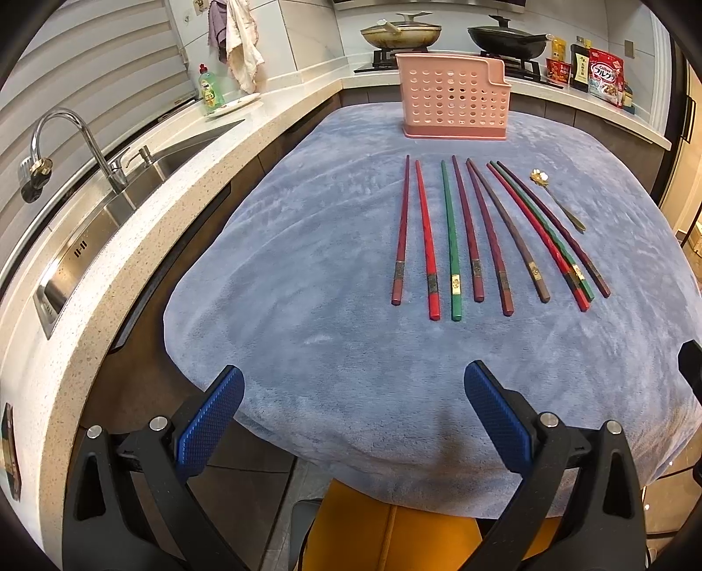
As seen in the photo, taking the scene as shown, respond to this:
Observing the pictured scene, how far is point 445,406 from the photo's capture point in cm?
15.2

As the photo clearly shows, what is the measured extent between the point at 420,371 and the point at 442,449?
5.5 centimetres

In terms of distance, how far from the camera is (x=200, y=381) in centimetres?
19.6

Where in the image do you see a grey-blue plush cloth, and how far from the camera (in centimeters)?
(307, 246), 25.9 centimeters

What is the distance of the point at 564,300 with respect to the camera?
0.579 feet

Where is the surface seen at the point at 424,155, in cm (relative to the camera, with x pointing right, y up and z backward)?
(10.3, 18.5, -34.5)

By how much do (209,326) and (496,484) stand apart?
26.2 centimetres

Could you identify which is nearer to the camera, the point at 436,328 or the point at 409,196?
the point at 436,328

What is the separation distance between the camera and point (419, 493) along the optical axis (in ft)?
0.504

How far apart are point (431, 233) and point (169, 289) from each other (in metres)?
0.311

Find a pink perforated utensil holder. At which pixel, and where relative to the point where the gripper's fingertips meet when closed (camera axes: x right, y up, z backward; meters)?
[454, 103], offset (0.160, 0.317, -0.199)

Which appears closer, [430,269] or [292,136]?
[430,269]

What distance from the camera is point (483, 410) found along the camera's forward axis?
3.57 inches

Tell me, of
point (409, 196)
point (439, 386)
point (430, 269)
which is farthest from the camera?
point (409, 196)

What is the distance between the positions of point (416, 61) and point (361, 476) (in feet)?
1.636

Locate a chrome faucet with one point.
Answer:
(98,154)

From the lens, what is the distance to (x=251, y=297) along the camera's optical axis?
0.760ft

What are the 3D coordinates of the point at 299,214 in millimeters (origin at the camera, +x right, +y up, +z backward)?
(-59, 79, -294)

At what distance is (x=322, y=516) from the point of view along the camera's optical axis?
21.6 cm

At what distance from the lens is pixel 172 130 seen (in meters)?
0.706
